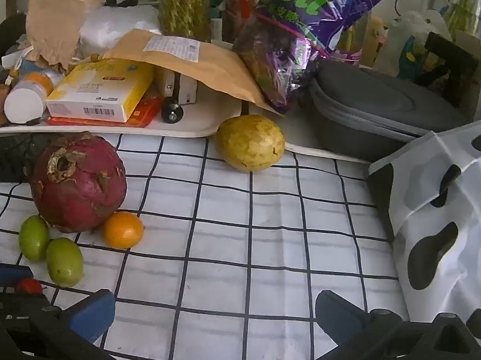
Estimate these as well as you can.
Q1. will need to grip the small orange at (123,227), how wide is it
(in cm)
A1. 3.1cm

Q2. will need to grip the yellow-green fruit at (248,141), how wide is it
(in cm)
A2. 6.3cm

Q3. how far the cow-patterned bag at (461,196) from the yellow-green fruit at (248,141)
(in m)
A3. 0.194m

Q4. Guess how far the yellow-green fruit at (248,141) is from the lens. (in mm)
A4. 260mm

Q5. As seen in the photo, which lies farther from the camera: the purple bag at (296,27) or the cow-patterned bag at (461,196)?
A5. The purple bag

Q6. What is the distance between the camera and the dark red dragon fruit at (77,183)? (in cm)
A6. 19.1cm

